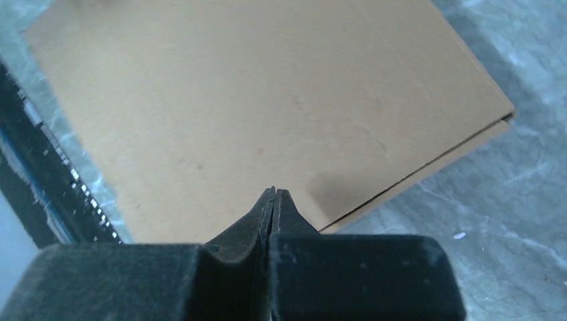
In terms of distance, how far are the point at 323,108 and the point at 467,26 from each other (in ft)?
0.396

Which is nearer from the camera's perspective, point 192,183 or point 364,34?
point 364,34

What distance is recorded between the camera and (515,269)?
0.670ft

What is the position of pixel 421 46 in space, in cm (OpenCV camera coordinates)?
(7.0, -6.0, 15.3)

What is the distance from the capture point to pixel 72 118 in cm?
22.0

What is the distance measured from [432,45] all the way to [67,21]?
0.257m

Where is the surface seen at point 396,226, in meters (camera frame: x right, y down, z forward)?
(0.084, 0.052, 0.225)

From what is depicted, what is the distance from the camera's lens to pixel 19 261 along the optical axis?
37.0cm

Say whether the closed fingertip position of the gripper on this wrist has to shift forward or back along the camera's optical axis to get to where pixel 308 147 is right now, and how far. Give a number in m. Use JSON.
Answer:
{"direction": "forward", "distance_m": 0.024}

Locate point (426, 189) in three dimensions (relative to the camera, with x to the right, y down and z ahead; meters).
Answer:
(0.103, 0.023, 0.216)

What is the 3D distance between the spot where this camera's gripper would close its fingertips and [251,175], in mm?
41

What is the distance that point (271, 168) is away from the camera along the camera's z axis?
181 mm

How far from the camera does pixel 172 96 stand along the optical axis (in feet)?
0.645

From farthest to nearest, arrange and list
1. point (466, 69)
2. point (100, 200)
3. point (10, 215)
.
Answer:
1. point (10, 215)
2. point (100, 200)
3. point (466, 69)

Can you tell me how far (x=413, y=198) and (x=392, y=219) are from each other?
0.91 inches

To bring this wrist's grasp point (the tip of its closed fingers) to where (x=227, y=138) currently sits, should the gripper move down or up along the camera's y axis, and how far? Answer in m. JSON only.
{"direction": "up", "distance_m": 0.032}

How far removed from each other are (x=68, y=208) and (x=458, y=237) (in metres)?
0.401

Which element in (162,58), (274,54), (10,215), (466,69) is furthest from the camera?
(10,215)

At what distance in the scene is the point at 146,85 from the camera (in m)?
0.202

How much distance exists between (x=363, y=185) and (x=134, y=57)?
0.587 feet

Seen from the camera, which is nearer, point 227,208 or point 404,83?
point 404,83

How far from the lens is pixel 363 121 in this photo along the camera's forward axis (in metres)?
0.163

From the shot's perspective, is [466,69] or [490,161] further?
[490,161]

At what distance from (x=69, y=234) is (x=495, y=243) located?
1.409 ft

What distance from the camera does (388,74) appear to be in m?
0.158

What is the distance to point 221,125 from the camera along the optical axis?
7.41 inches

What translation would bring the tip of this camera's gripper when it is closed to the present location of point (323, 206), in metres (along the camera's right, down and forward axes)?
(0.027, 0.010, 0.024)
